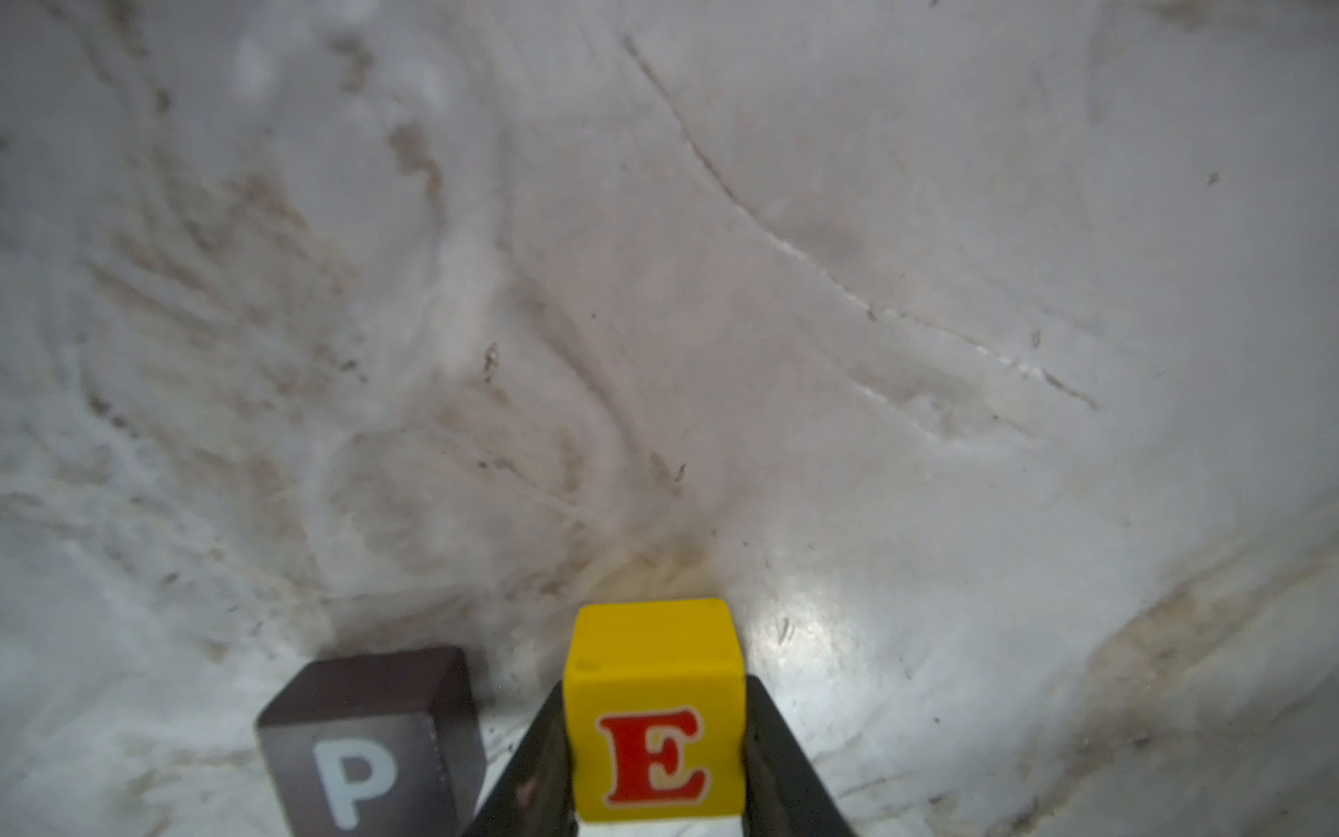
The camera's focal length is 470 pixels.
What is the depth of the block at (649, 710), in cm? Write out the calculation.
Physical size ≈ 2.9 cm
Edge pixels: (565, 715), (744, 705)
Size in the image = √((744 − 565)² + (715 − 705)²) = 179 px
Distance = focal length × physical size / size in the image = 470 × 2.9 / 179 = 7.6 cm
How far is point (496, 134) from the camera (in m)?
0.072
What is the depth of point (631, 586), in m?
0.091
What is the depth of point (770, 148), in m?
0.074
